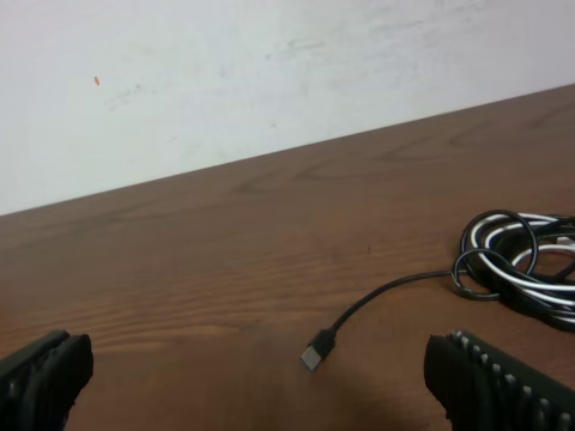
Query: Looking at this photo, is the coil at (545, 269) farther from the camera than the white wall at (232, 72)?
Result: No.
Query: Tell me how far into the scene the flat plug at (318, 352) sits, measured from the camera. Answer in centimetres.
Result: Roughly 28.1cm from the viewpoint.
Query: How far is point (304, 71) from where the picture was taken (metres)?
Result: Close to 0.552m.
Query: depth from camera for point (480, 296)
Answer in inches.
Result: It's roughly 11.8in from the lens.
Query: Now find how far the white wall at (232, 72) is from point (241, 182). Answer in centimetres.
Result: Looks like 15.5cm.
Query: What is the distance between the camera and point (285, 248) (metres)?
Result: Depth: 0.399m.
